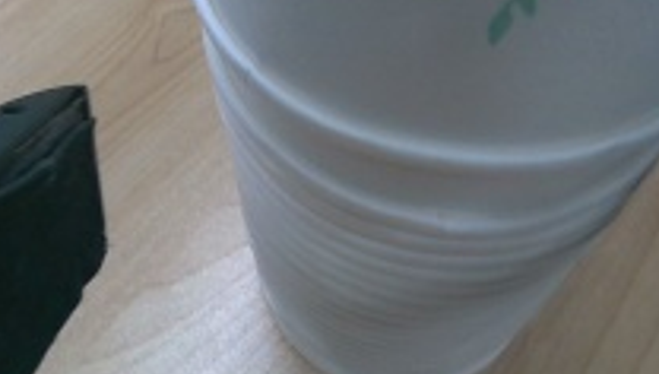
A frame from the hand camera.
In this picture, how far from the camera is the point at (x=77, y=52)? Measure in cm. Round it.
22 cm

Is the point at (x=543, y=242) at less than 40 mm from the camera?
no

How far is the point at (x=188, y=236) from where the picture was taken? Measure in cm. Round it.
19 cm

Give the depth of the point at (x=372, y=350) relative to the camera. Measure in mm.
140 mm

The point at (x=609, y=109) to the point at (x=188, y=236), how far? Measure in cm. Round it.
13 cm

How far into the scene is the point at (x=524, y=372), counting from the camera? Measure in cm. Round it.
17 cm

